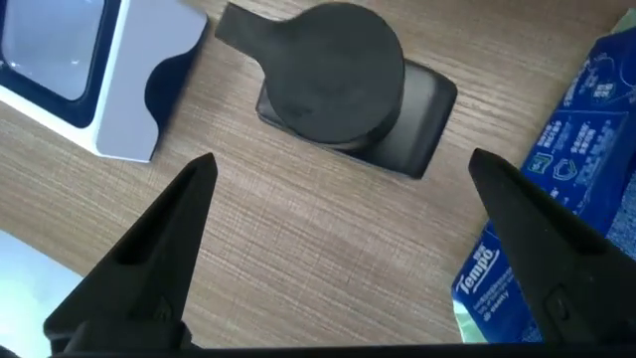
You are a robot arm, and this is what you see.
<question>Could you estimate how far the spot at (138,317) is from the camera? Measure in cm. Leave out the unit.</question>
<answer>6.6</answer>
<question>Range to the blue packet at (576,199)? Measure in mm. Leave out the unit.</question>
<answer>141</answer>
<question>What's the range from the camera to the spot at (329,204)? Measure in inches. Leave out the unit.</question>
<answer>8.3</answer>
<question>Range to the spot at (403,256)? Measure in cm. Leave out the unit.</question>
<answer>20.4</answer>
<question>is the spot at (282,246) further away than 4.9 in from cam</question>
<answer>yes</answer>
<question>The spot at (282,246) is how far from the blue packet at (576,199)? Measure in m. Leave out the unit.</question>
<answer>0.162</answer>
